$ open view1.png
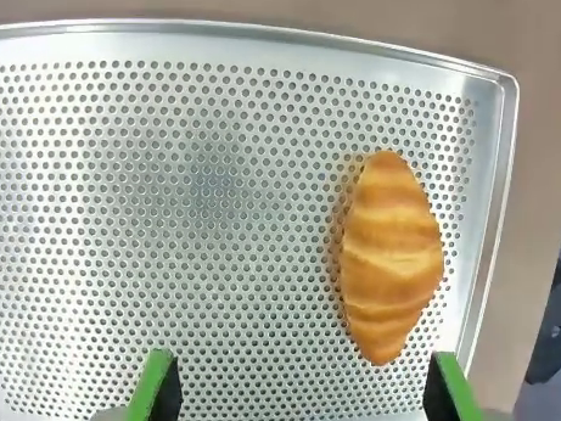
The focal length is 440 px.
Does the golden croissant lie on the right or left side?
Right
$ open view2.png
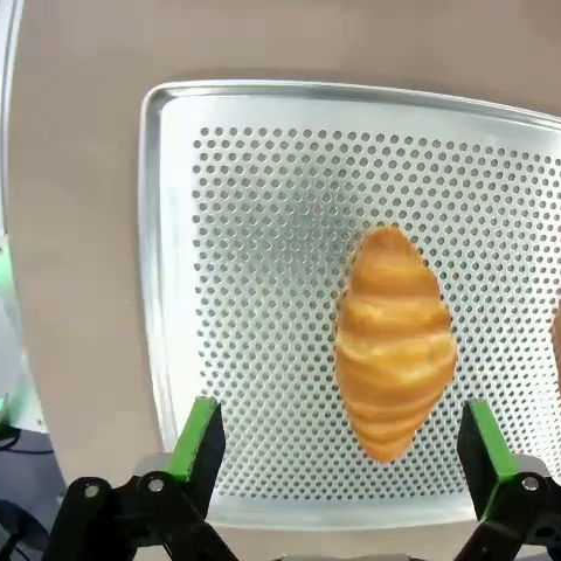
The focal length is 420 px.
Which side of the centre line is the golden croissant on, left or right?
Right
